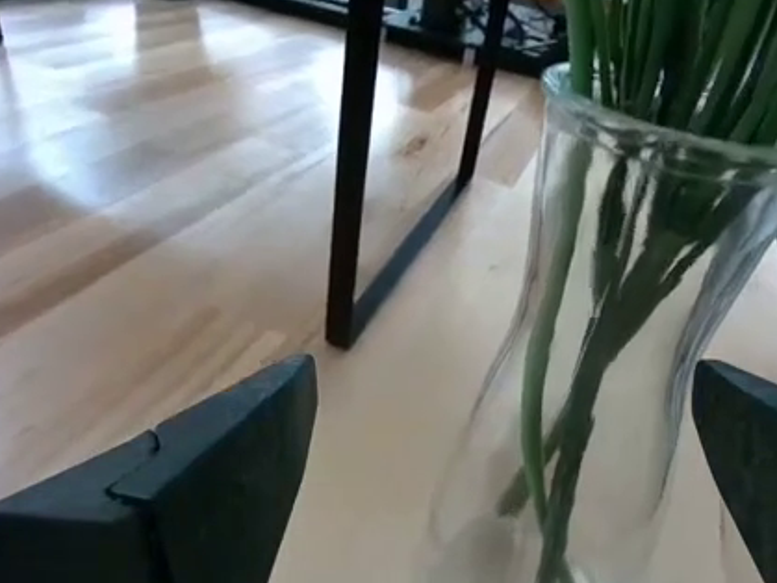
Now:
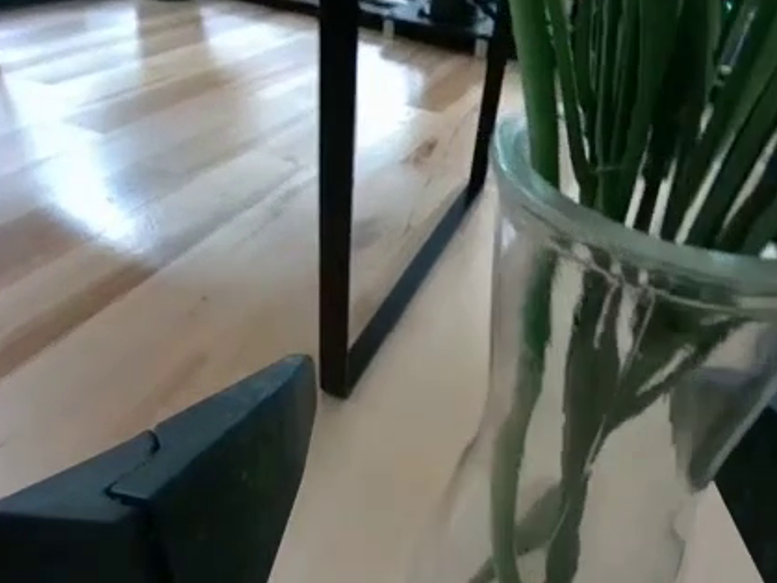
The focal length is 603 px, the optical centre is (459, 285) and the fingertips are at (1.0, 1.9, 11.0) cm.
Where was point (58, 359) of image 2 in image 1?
[67, 316]
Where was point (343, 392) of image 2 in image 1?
[347, 344]
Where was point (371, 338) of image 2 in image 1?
[370, 301]
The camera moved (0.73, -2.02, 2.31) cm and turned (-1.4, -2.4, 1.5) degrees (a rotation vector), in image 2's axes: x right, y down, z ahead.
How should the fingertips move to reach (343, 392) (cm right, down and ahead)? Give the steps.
In image 1: (347, 344)
Lens distortion: small
With the camera's turn undone = (347, 344) rotated by (1.4, 2.4, -1.5) degrees = (375, 331)
Disparity in y = 331 - 392 = -61 px
Pixels from centre = 331 - 285 = 46 px
Depth = (focal length * move down - pixels from centre * move ahead) / disparity = (603 * (-2.02) - 46 * 2.31) / (-61) = (-1218.06 - 106.26) / (-61) = -1324.32 / (-61) = 21.7 cm
Right of the camera = (x - centre x) * depth / focal length = (343 - 459) * 21.7 / 603 = -4.2 cm
Down from the camera = (y - centre y) * depth / focal length = (392 - 285) * 21.7 / 603 = 3.9 cm
From the fingertips = (right, down, depth) - fingertips = (-4.2, 3.9, 21.7) - (1.0, 1.9, 11.0) = (-5.2, 2.0, 10.7) cm
Between the fingers? no
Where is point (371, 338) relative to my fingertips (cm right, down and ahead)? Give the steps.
In image 1: (370, 301)
Lens distortion: small
With the camera's turn undone = (370, 301) rotated by (1.4, 2.4, -1.5) degrees = (396, 288)
Disparity in y = 288 - 338 = -50 px
Pixels from centre = 288 - 285 = 3 px
Depth = (focal length * move down - pixels from centre * move ahead) / disparity = (603 * (-2.02) - 3 * 2.31) / (-50) = (-1218.06 - 6.93) / (-50) = -1224.99 / (-50) = 24.5 cm
Right of the camera = (x - centre x) * depth / focal length = (371 - 459) * 24.5 / 603 = -3.6 cm
Down from the camera = (y - centre y) * depth / focal length = (338 - 285) * 24.5 / 603 = 2.2 cm
From the fingertips = (right, down, depth) - fingertips = (-3.6, 2.2, 24.5) - (1.0, 1.9, 11.0) = (-4.6, 0.3, 13.5) cm
Between the fingers? no
